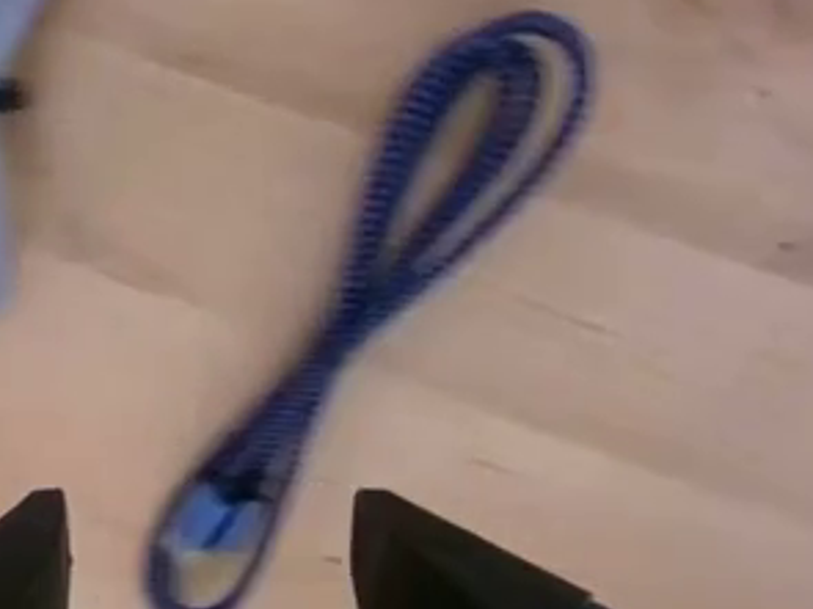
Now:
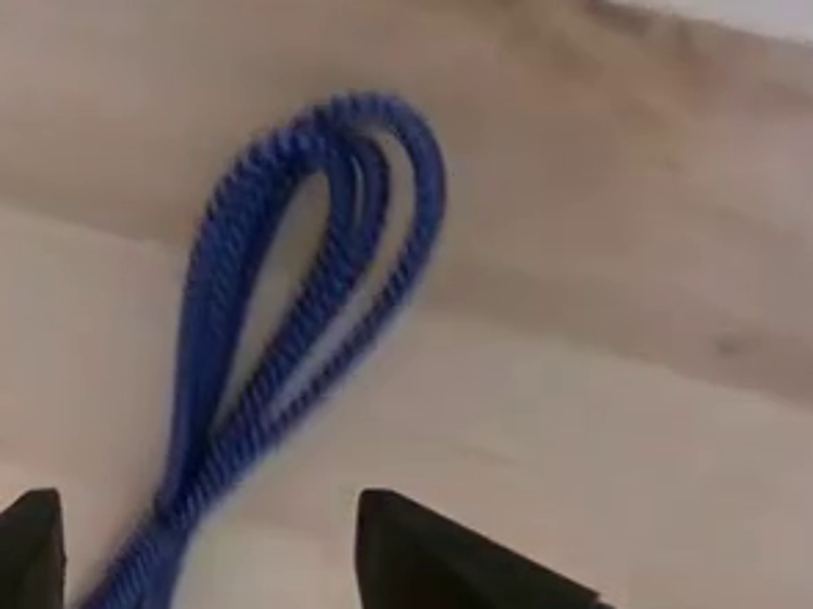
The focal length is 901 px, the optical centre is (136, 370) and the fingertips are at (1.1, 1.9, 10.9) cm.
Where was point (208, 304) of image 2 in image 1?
[382, 177]
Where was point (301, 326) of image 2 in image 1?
[450, 203]
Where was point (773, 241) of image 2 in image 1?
out of view
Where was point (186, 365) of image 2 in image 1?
[356, 228]
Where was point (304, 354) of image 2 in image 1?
[449, 226]
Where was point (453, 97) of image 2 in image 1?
[596, 24]
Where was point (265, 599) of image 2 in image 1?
[392, 437]
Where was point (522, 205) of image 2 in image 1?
[640, 115]
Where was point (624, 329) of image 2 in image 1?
[708, 223]
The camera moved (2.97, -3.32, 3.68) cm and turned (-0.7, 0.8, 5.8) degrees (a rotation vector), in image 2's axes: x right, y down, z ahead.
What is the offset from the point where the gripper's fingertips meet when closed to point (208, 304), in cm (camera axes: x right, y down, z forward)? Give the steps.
Match in image 1: (382, 177)
Lens distortion: small
Without the rotation = (382, 177) rotated by (0.7, -0.8, -5.8) degrees = (348, 143)
Disparity in y = 143 − 304 = -161 px
Pixels from centre = 143 − 370 = -227 px
Depth = (focal length × move down − pixels from centre × move ahead) ÷ disparity = (901 × (-3.32) − (-227) × 3.68) ÷ (-161) = (-2991.32 − (-835.36)) ÷ (-161) = -2155.96 ÷ (-161) = 13.4 cm
Right of the camera = (x − centre x) × depth ÷ focal length = (208 − 136) × 13.4 ÷ 901 = 1.1 cm
Down from the camera = (y − centre y) × depth ÷ focal length = (304 − 370) × 13.4 ÷ 901 = -1.0 cm
From the fingertips = (right, down, depth) − fingertips = (1.1, -1.0, 13.4) − (1.1, 1.9, 10.9) = (0.0, -2.9, 2.5) cm
Would the fingertips close on that exact spot? no
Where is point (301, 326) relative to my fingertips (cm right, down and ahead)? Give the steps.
Match in image 1: (450, 203)
Lens distortion: small
Without the rotation = (450, 203) rotated by (0.7, -0.8, -5.8) degrees = (418, 162)
Disparity in y = 162 − 326 = -164 px
Pixels from centre = 162 − 370 = -208 px
Depth = (focal length × move down − pixels from centre × move ahead) ÷ disparity = (901 × (-3.32) − (-208) × 3.68) ÷ (-164) = (-2991.32 − (-765.44)) ÷ (-164) = -2225.88 ÷ (-164) = 13.6 cm
Right of the camera = (x − centre x) × depth ÷ focal length = (301 − 136) × 13.6 ÷ 901 = 2.5 cm
Down from the camera = (y − centre y) × depth ÷ focal length = (326 − 370) × 13.6 ÷ 901 = -0.7 cm
From the fingertips = (right, down, depth) − fingertips = (2.5, -0.7, 13.6) − (1.1, 1.9, 10.9) = (1.4, -2.6, 2.7) cm
Would the fingertips close on that exact spot? no
